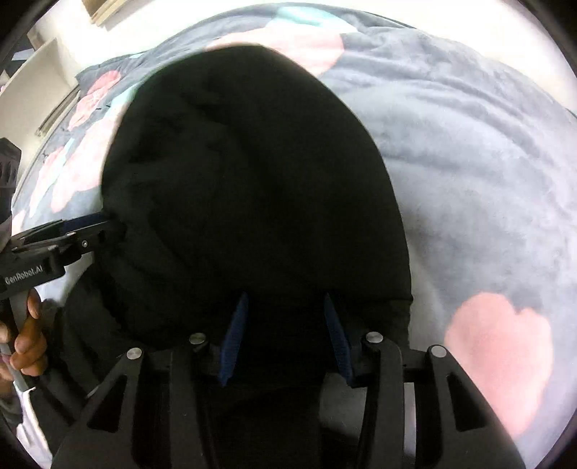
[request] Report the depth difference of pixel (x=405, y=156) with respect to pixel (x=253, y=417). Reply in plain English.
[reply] About 4.8 cm further away.
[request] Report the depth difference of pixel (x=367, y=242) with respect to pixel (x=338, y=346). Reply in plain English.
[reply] About 2.7 cm further away.
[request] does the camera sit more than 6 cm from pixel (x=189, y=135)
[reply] Yes.
